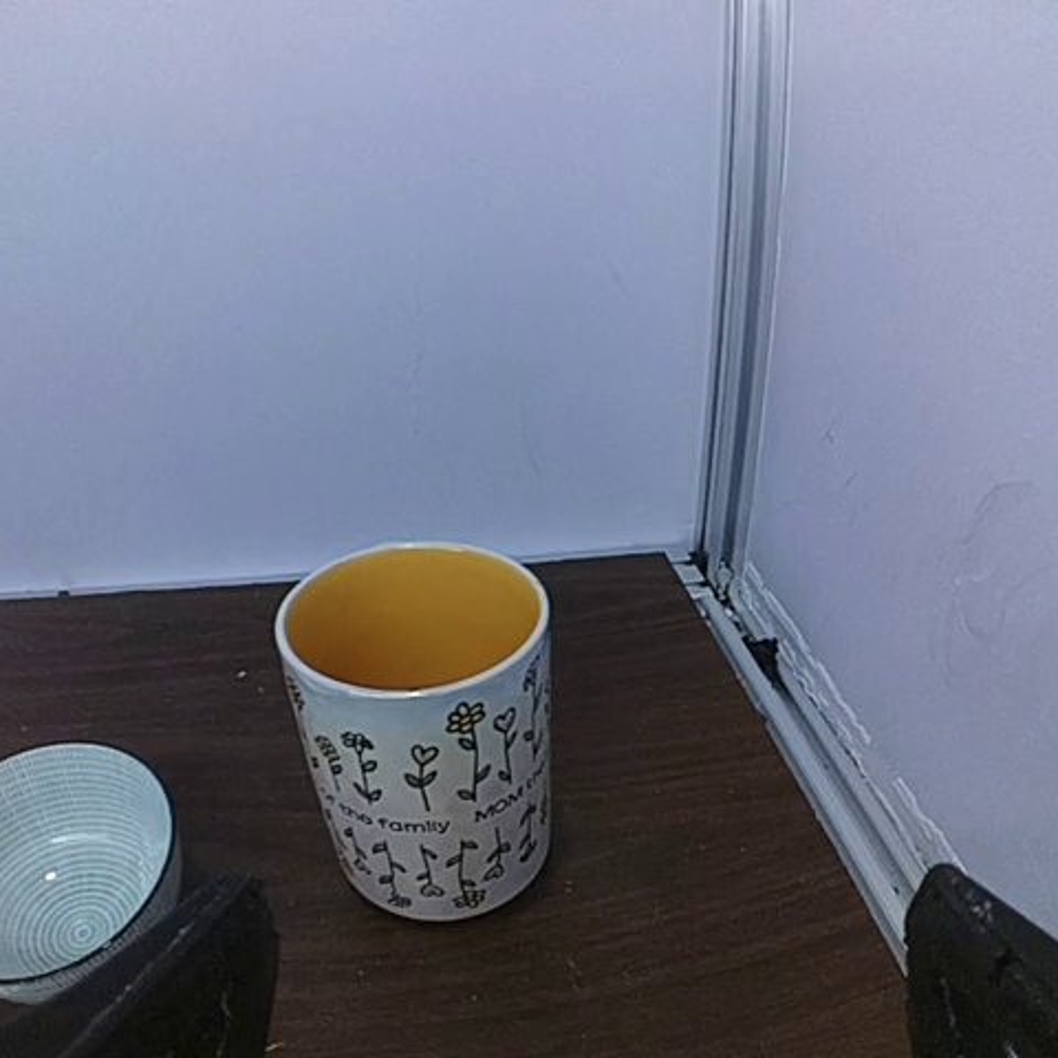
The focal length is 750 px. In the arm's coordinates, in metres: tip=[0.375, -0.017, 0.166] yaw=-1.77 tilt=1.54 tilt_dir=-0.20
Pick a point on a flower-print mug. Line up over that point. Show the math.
Flower-print mug: at (415, 644)
Going straight down, the gripper lands: below the picture
Error right in the picture ≈ -0.063 m
Error up in the picture ≈ 0.169 m
Picture right, in the arm's axes = (cos(yaw), sin(yaw)) = (cos(-1.77), sin(-1.77)) = (-0.198, -0.980)
Picture up, in the arm's axes = (-sin(yaw), cos(yaw)) = (0.980, -0.198)
Move = error right × picture right + error up × picture up = -0.063 × (-0.198, -0.980) + 0.169 × (0.980, -0.198) = (0.178, 0.028) m
Target = tip + move = (0.375, -0.017) + (0.178, 0.028) = (0.553, 0.011) m
Length of the move = √(0.178² + 0.028²) = 0.180 m
Lined up before the move (within 0.02 m)? 0.180 ≥ 0.02, so no
